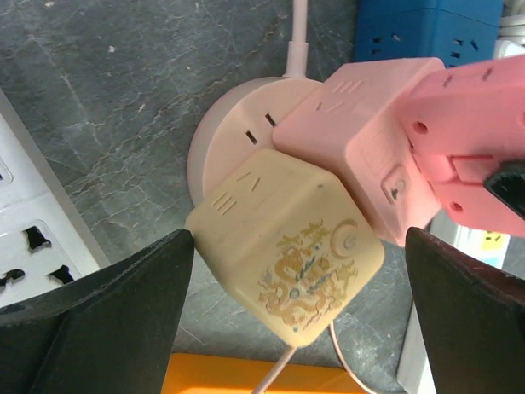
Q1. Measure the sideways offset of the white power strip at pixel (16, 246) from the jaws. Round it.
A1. 10 centimeters left.

